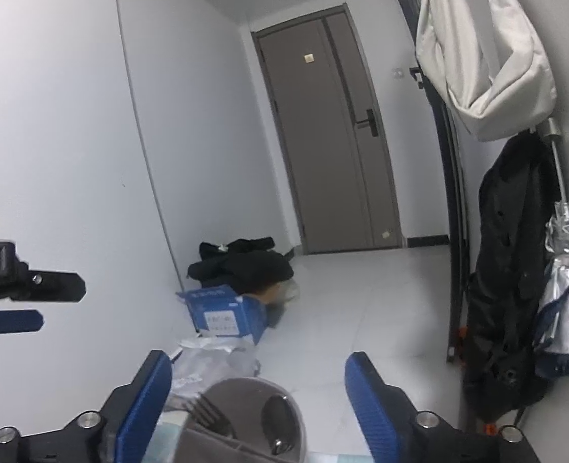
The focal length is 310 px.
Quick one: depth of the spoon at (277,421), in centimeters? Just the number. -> 18.8
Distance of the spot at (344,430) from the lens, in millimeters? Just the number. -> 785
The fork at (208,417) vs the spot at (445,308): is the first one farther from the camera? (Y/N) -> N.
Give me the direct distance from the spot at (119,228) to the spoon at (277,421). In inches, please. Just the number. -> 44.3
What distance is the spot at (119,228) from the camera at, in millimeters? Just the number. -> 1103
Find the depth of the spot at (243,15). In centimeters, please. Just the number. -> 229.5
